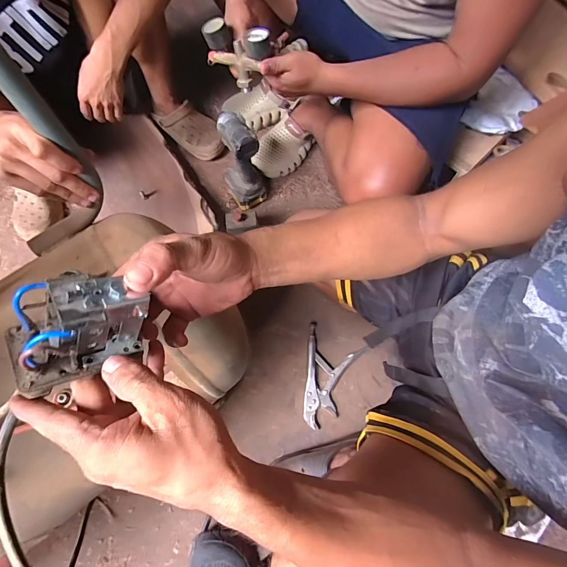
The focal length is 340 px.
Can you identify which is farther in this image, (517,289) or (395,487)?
(395,487)

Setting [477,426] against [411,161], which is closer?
[477,426]

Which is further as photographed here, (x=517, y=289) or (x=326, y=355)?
(x=326, y=355)

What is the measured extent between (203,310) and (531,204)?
30.2 cm

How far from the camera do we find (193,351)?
399 mm

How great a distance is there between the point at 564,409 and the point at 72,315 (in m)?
0.36

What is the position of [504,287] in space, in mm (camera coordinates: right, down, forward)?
(279, 5, 424)

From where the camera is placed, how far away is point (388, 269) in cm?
38.1

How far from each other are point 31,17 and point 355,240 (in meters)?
0.79

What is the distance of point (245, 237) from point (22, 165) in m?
0.28

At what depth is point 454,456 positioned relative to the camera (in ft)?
1.26

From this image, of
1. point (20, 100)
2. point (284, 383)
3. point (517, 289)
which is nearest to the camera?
point (517, 289)

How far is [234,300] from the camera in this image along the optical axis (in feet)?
1.02

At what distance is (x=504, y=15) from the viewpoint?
0.46 metres

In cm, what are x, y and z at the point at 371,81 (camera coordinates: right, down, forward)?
(14.3, -32.7, 54.3)

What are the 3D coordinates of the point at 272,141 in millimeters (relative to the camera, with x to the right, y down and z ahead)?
(-30, -374, 885)

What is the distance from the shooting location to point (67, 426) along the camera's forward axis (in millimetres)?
204

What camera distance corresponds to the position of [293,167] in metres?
0.93

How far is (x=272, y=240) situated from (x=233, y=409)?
21.35 inches

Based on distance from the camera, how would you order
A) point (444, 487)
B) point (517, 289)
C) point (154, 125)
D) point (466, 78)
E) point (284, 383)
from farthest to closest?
point (154, 125)
point (284, 383)
point (466, 78)
point (444, 487)
point (517, 289)

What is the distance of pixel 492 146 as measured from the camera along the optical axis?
745 millimetres

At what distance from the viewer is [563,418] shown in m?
0.26

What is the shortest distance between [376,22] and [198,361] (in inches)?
26.40
